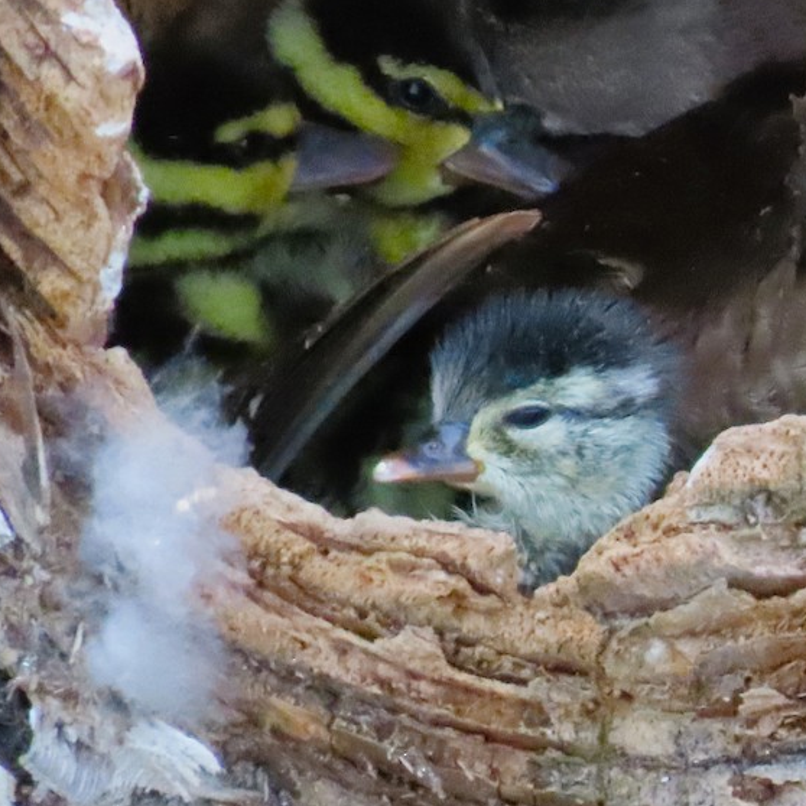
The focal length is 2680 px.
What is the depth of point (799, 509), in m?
0.260
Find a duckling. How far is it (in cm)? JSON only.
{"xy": [236, 214], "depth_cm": 35.8}
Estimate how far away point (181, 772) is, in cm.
25.8
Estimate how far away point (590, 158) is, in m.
0.381
